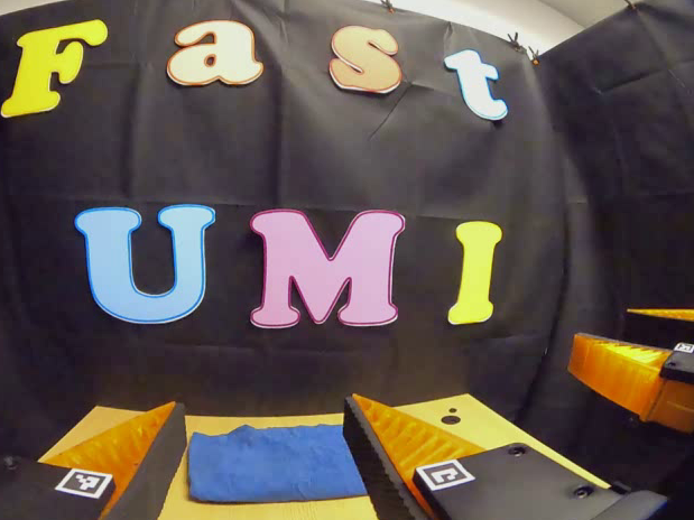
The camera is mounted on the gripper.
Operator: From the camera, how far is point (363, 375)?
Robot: 61.5 cm.
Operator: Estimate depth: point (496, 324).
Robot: 66.4 cm.
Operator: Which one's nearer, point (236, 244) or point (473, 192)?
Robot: Point (236, 244).
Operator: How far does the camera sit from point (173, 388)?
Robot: 53.0 cm.
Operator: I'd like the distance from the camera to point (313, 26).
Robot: 52.1 cm.
